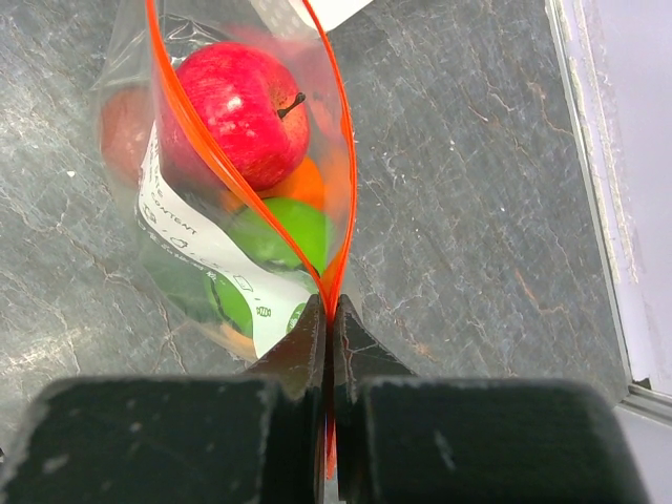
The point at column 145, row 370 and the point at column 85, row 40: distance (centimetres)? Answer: The distance is about 27cm.
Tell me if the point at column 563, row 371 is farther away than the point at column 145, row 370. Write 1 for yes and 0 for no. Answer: 1
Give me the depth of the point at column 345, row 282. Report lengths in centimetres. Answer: Around 42cm.
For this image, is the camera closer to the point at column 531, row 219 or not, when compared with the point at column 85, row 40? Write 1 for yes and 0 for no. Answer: 0
